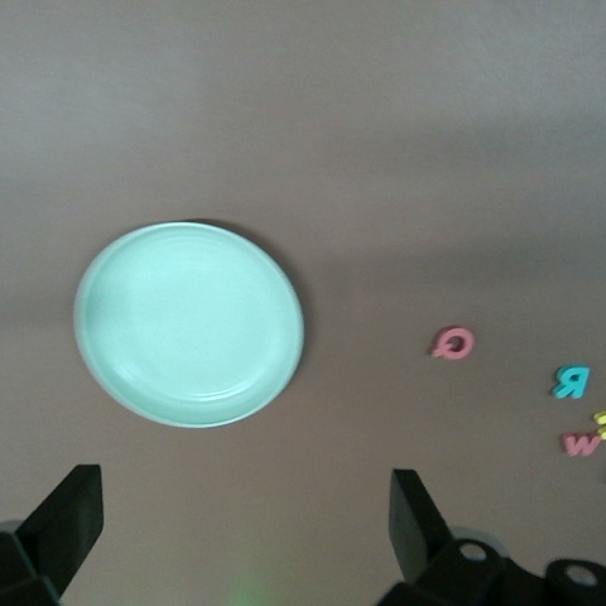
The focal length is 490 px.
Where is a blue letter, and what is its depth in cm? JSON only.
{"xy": [572, 378], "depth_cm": 48.3}
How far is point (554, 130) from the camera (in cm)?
39.9
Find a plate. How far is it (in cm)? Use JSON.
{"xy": [191, 328], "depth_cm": 45.9}
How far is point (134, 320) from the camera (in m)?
0.458
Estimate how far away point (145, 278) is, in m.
0.442
